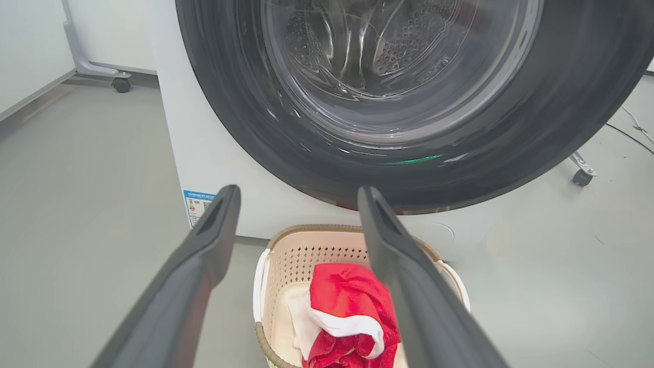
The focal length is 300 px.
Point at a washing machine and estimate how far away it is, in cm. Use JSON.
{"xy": [408, 64], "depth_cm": 41.5}
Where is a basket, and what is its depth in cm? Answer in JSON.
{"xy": [306, 245], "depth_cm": 49.3}
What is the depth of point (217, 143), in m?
0.463
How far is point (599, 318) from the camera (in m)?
0.557
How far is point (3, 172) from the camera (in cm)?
67.6
